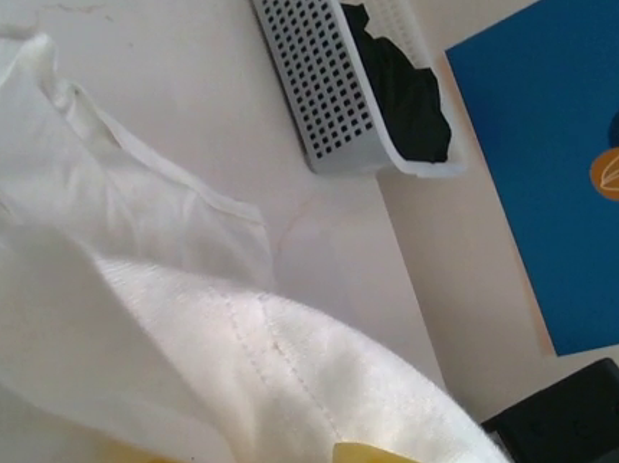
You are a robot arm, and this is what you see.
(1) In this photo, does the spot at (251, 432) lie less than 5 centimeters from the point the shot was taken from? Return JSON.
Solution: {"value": false}
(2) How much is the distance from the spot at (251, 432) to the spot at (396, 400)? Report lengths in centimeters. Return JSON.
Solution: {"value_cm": 2.9}
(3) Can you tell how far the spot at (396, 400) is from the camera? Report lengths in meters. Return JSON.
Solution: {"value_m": 0.104}
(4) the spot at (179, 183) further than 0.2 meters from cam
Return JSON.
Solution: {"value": true}
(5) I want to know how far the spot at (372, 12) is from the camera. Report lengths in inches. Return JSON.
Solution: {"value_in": 30.6}
